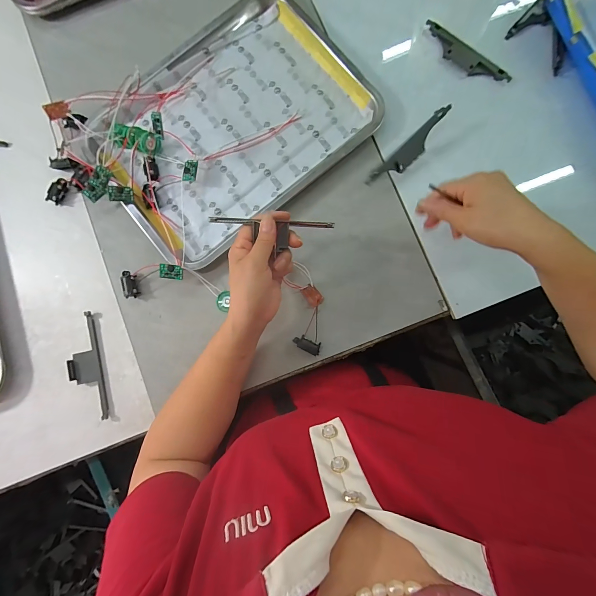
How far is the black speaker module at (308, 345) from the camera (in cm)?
38.1
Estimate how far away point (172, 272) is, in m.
0.377
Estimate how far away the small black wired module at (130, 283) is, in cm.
39.9
